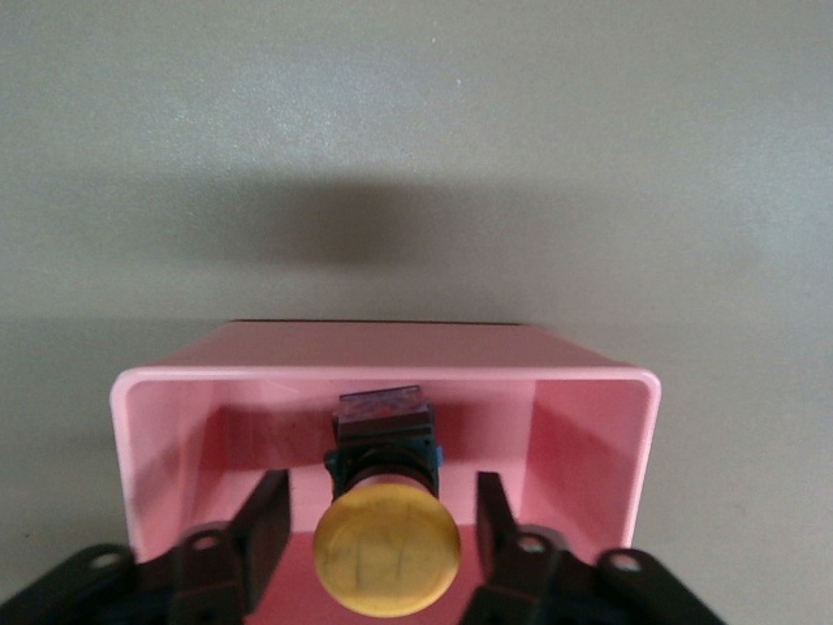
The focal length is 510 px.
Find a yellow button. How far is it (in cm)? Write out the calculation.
Position in the image: (385, 546)
Edges: (314, 550), (460, 550)
Apparent size = 460 - 314 = 146 px
Physical size: about 3.8 cm
Distance from the camera = focal length * physical size / apparent size = 510 * 3.8 / 146 = 13.3 cm
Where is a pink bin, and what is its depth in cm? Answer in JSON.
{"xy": [534, 409], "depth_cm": 21.6}
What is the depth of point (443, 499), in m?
0.222
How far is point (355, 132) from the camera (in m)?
0.181
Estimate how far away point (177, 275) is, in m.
0.184
